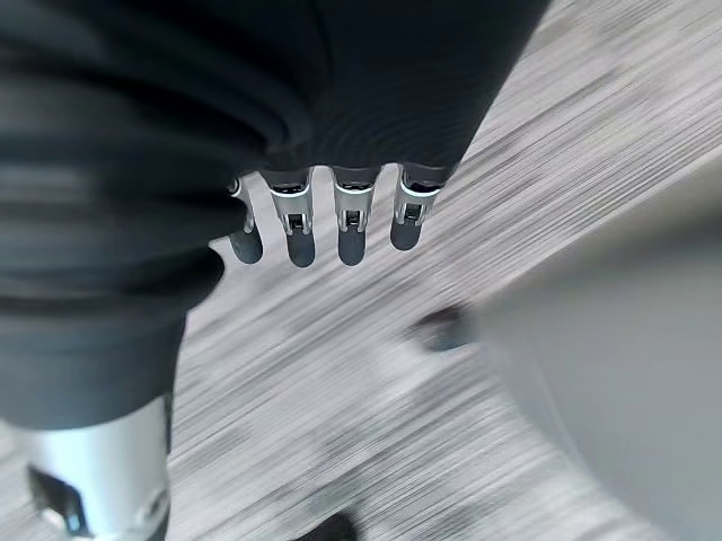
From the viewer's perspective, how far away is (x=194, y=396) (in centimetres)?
66.2

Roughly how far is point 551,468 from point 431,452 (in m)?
0.195

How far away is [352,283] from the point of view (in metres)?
0.602

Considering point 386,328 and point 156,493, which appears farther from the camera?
point 386,328

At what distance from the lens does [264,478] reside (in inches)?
25.73

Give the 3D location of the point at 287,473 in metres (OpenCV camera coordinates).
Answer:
(-0.104, 0.338, 0.647)

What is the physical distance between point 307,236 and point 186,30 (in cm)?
14.1

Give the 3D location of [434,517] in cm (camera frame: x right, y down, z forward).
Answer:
(15.9, 40.5, 62.6)

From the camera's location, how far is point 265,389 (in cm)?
63.8

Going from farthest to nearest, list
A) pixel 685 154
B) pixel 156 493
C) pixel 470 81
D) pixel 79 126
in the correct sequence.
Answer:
pixel 685 154 > pixel 156 493 > pixel 470 81 > pixel 79 126

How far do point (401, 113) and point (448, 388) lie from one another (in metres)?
0.595

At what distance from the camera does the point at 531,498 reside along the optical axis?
0.602 meters

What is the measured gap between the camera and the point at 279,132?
0.063 meters

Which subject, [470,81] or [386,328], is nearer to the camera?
[470,81]

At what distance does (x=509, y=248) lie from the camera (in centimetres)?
57.0

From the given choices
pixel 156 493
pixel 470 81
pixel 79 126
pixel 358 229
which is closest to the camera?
pixel 79 126

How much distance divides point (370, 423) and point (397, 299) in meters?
0.224

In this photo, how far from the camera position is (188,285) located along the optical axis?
0.200 ft

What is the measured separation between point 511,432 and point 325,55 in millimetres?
672

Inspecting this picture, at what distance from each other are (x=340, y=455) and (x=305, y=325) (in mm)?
242

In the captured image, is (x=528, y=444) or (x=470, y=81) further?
(x=528, y=444)

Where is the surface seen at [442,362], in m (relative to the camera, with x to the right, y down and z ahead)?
(0.166, 0.126, 0.598)

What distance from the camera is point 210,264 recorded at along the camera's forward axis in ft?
0.212
